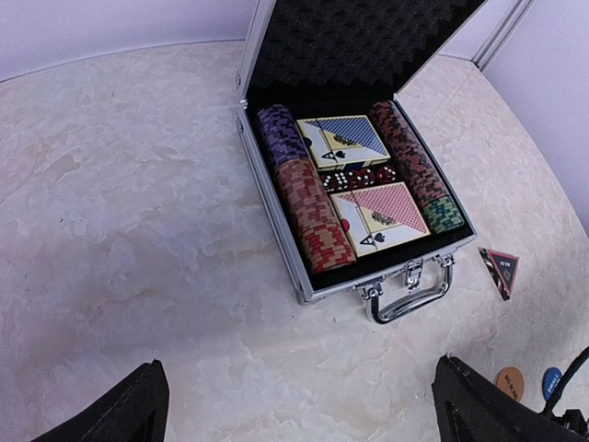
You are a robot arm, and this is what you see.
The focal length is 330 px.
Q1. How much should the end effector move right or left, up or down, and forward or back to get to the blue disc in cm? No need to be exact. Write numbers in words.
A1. thirty-two centimetres right, twenty-one centimetres down, eleven centimetres forward

